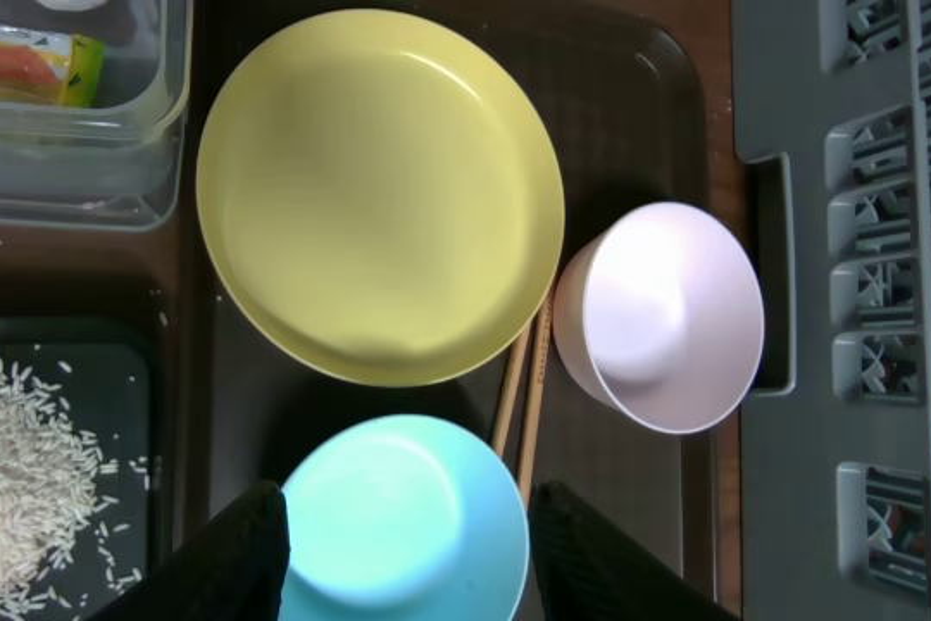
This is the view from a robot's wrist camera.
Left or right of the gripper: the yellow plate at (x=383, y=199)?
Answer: left
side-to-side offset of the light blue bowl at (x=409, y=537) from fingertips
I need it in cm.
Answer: right by 0.3
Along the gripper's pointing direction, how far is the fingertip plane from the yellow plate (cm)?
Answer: 21.3
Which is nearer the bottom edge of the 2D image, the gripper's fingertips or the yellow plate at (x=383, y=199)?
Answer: the gripper's fingertips
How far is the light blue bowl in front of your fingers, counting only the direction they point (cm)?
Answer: 13.1
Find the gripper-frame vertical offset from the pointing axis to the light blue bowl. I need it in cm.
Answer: down by 15.2
